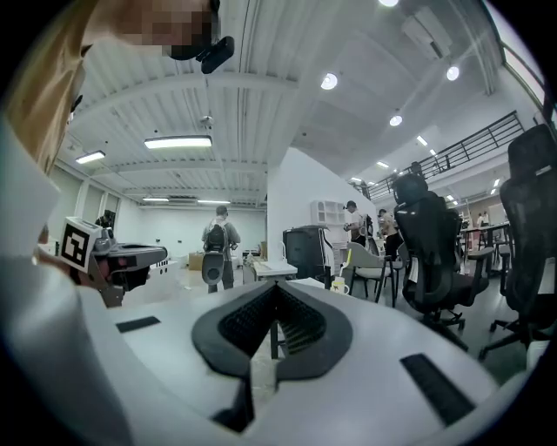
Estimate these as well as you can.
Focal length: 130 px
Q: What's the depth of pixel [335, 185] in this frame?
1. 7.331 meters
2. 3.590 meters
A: 2.
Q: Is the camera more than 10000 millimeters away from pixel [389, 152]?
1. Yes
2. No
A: 2.
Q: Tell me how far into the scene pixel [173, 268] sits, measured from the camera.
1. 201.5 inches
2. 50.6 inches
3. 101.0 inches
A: 3.
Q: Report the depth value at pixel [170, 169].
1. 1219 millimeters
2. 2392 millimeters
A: 2.
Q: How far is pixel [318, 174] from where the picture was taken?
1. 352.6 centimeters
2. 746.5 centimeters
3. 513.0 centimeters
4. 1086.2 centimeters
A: 1.
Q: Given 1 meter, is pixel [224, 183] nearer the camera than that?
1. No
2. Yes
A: 1.
